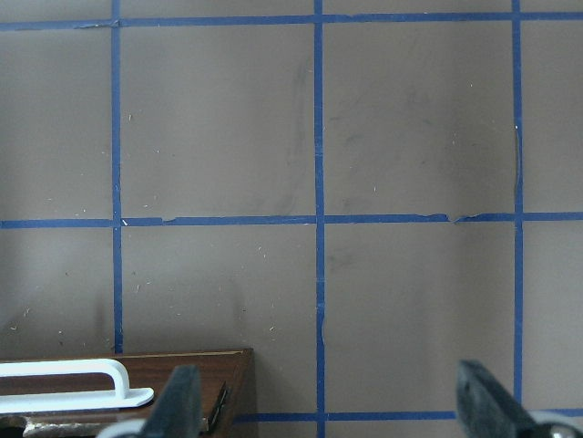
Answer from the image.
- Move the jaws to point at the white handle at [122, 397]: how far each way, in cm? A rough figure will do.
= left by 17, then down by 13
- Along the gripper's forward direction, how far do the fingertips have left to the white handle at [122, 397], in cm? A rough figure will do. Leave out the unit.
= 21
